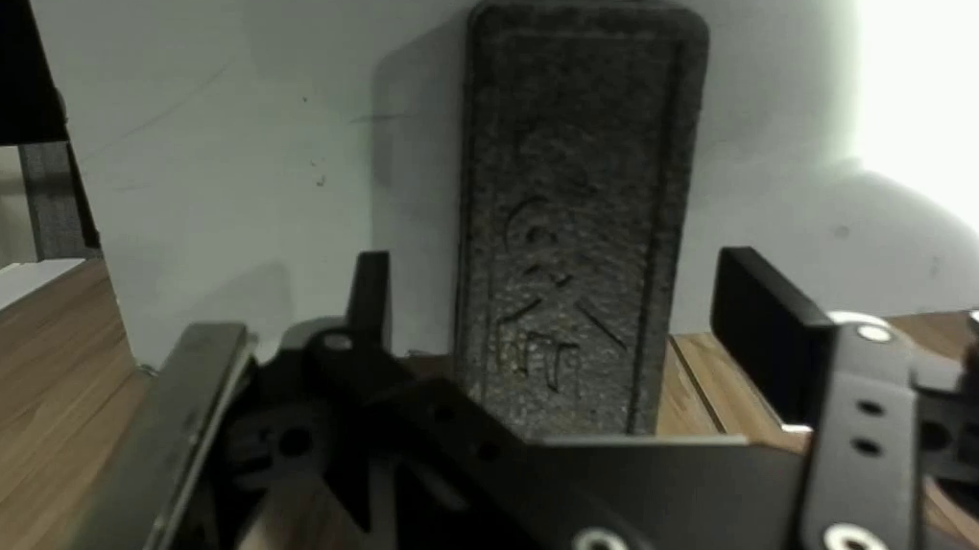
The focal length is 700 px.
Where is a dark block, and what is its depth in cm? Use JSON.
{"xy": [574, 220], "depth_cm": 17.5}
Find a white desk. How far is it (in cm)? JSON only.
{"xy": [252, 181], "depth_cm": 19.5}
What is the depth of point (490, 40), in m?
0.165
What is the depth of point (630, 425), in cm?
18.8
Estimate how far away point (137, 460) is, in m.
0.088
